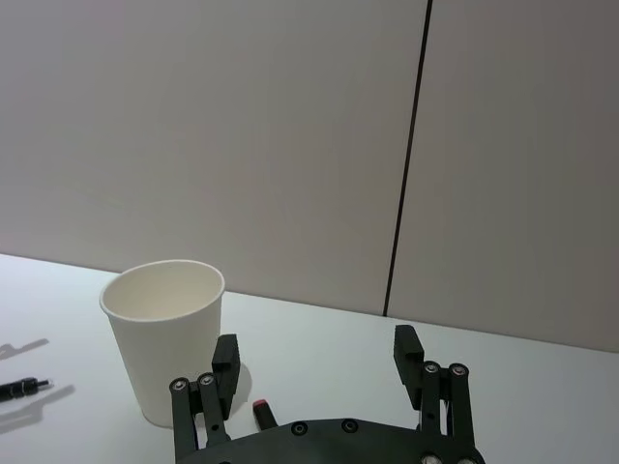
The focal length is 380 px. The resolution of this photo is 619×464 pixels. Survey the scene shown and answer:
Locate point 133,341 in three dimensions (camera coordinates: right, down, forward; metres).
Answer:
(-0.123, 0.078, 0.268)

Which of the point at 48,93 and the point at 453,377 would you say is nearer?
the point at 453,377

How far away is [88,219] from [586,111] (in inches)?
22.67

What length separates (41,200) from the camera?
1.679ft

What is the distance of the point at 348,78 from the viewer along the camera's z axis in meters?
0.368

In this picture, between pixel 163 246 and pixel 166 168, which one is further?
pixel 163 246

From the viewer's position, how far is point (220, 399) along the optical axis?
13.1 centimetres

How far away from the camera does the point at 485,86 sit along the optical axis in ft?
1.125

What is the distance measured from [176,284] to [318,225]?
0.177 m

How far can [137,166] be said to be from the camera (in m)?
0.460

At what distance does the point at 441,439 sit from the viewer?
9.4 cm

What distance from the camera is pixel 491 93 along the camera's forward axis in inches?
13.54

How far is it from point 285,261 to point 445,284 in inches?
7.52

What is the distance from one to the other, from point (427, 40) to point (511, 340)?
0.339m

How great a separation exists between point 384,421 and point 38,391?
0.315 m

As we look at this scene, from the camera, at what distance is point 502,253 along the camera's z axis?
406mm

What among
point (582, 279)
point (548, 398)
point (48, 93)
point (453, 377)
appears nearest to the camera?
point (453, 377)

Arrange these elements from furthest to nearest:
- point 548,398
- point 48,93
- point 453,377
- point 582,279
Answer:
point 48,93 > point 582,279 > point 548,398 > point 453,377

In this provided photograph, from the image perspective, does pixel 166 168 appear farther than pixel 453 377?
Yes

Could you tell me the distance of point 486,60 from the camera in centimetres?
33.4

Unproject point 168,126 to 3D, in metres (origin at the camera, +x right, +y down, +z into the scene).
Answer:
(-0.157, -0.120, 0.429)

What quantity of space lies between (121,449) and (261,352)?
153 mm

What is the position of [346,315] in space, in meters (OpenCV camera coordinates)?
(0.049, 0.104, 0.474)
